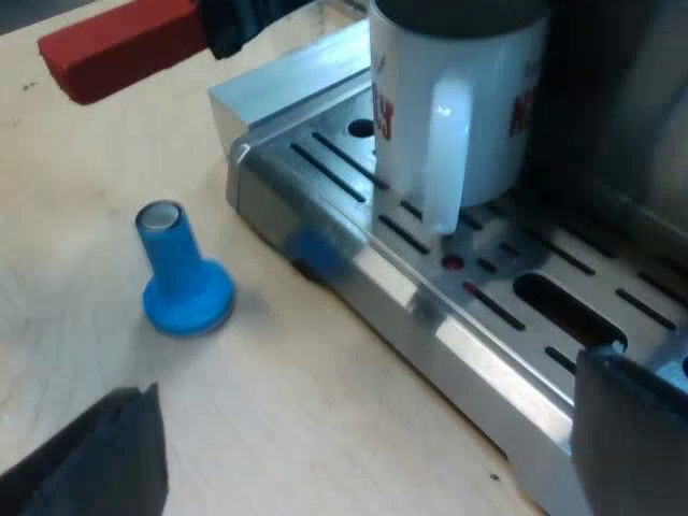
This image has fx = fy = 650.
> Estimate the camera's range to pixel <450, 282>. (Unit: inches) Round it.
Approx. 13 inches
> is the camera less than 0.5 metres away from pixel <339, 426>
Yes
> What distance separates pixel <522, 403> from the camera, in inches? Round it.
Approx. 11 inches
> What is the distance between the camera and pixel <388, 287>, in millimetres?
Approx. 327 millimetres
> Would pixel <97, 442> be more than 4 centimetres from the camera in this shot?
Yes
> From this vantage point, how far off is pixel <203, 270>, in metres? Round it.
Approx. 0.38 metres
